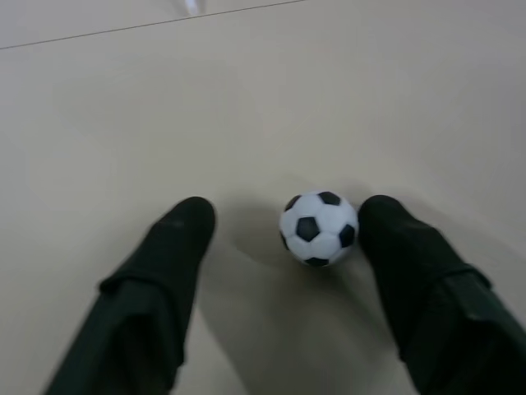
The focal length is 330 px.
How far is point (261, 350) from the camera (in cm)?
8.8
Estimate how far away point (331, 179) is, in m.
0.118
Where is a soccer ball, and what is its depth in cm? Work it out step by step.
Position in the image: (318, 222)
Edges: (279, 229), (357, 229)
Size in pixels = 357 - 279 = 78 px
Real size ~ 2.2 cm
Distance from the camera = focal length * real size / size in pixels = 330 * 2.2 / 78 = 9.3 cm
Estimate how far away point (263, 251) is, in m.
0.104
